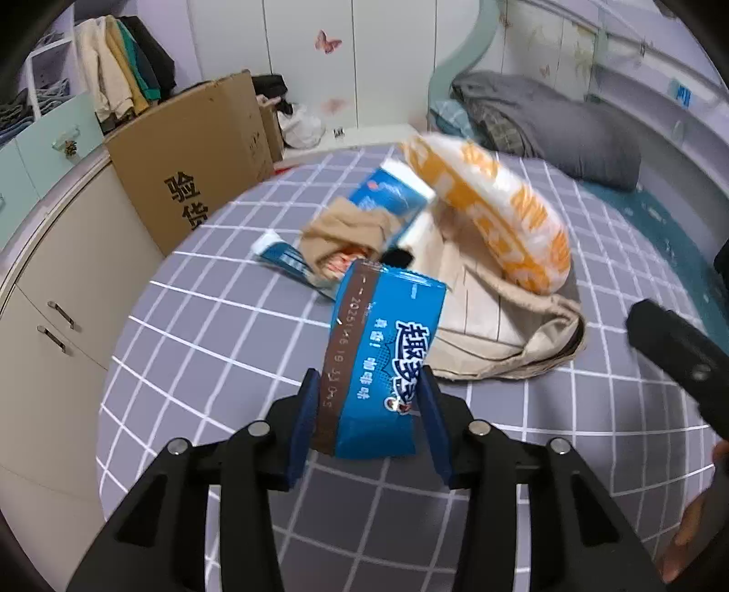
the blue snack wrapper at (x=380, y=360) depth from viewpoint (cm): 11.7
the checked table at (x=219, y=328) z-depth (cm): 16.7
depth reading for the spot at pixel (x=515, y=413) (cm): 12.4
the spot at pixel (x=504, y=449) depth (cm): 6.4
